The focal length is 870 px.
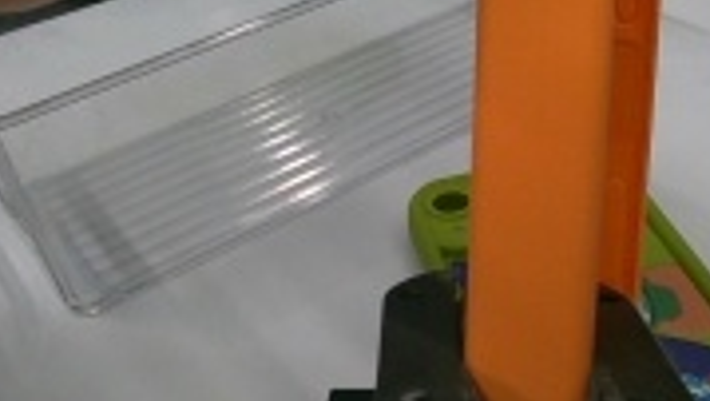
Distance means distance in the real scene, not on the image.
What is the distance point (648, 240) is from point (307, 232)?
11.5cm

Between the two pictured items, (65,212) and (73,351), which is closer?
(73,351)

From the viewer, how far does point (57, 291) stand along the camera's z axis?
0.981 ft

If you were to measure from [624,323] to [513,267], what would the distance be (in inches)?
0.86

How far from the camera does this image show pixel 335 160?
13.20 inches

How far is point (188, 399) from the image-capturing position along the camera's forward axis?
24.7 centimetres

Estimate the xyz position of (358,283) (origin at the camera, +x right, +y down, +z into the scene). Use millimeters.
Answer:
(2, 27, 276)

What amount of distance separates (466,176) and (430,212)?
23 mm

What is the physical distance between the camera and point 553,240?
7.3 cm

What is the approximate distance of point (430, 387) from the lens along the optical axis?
75 mm

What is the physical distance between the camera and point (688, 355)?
215 millimetres

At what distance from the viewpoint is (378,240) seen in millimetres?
294

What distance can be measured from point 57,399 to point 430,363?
0.204m

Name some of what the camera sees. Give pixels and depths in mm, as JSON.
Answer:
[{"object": "orange phone case", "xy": [557, 200], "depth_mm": 72}]

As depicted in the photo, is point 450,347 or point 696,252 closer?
point 450,347

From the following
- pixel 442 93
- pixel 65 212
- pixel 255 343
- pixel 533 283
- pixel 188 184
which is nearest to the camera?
pixel 533 283

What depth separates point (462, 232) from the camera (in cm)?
27.3

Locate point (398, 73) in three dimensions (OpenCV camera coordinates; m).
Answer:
(0.019, -0.052, 0.362)
